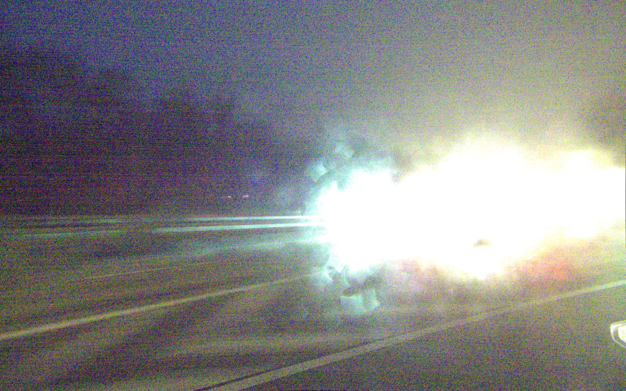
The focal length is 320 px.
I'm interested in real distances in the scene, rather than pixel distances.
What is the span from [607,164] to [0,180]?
167 ft

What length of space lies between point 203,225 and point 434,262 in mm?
12182

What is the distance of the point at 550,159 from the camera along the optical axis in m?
9.42

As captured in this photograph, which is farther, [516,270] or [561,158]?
[561,158]

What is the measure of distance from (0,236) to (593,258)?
16749mm

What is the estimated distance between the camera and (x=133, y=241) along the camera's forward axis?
1260 cm

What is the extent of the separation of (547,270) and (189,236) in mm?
12829

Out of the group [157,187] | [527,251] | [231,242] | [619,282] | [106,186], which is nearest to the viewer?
[619,282]

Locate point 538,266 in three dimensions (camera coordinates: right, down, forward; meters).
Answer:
(4.85, 1.42, 6.98)

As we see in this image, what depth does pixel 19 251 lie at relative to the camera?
10521 mm

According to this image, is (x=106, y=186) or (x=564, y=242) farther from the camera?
(x=106, y=186)

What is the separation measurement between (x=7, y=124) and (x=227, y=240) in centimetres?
3261

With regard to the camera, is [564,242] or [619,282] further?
[564,242]

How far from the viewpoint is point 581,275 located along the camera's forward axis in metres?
6.52

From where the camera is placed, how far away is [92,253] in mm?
11428

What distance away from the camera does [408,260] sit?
28.7 ft

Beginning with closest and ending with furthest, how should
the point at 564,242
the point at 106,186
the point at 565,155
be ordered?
1. the point at 565,155
2. the point at 564,242
3. the point at 106,186

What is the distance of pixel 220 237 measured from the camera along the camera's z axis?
15.5m

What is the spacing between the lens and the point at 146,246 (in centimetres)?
1304

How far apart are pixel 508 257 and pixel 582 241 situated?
25.1 ft

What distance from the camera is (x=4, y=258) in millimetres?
10082

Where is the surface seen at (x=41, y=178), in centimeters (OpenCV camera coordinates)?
(-2545, -174, 2979)

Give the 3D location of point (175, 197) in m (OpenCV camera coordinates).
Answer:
(-15.71, 0.01, 36.16)
